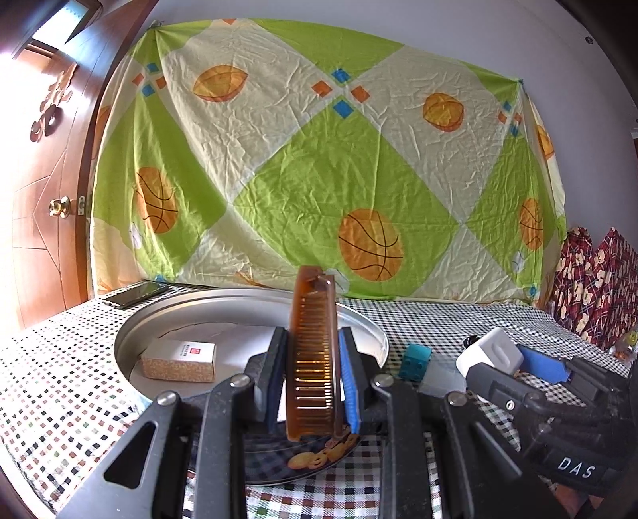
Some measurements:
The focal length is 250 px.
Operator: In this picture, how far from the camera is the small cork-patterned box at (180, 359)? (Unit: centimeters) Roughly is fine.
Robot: 20 cm
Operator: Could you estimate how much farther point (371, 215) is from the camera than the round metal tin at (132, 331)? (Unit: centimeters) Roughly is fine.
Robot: 31 cm
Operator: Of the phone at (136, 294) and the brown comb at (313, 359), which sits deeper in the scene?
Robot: the phone
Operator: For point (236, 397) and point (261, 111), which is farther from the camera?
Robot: point (261, 111)
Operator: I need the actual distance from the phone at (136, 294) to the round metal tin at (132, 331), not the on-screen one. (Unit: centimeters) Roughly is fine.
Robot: 29 cm
